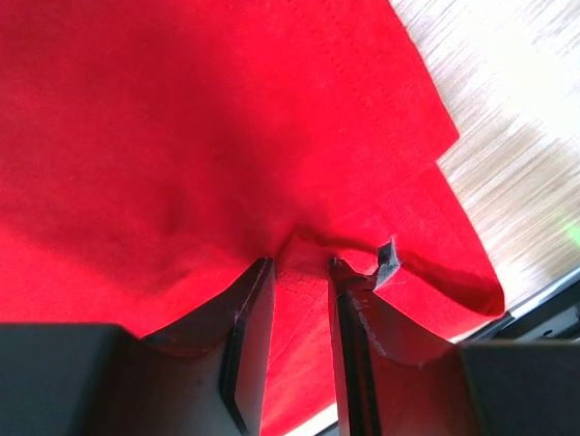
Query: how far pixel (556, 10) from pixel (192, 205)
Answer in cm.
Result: 12 cm
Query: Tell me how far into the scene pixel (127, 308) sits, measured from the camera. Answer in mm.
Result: 156 mm
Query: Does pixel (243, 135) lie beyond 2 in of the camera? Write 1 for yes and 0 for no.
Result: 1
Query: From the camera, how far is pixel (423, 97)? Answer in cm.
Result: 12 cm
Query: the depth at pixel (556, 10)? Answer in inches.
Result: 4 in
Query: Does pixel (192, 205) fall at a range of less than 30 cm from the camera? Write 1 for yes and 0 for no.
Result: 1
